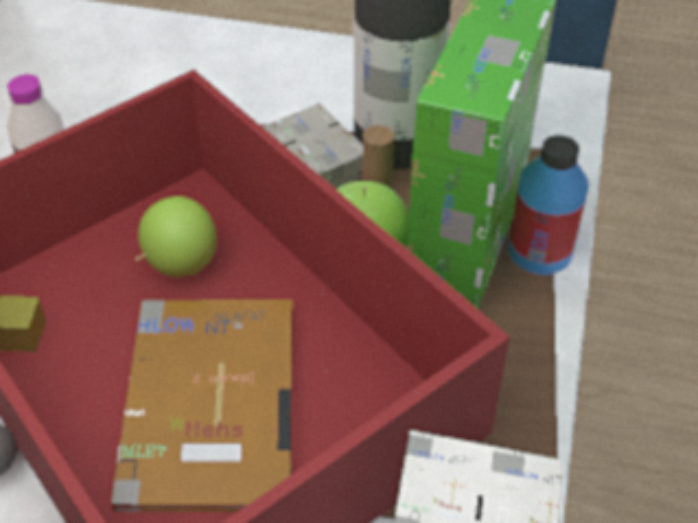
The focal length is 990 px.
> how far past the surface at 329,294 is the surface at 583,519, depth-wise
76.4 centimetres
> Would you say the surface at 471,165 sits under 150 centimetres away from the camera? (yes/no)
Yes
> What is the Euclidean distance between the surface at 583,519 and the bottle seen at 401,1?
106.5 centimetres
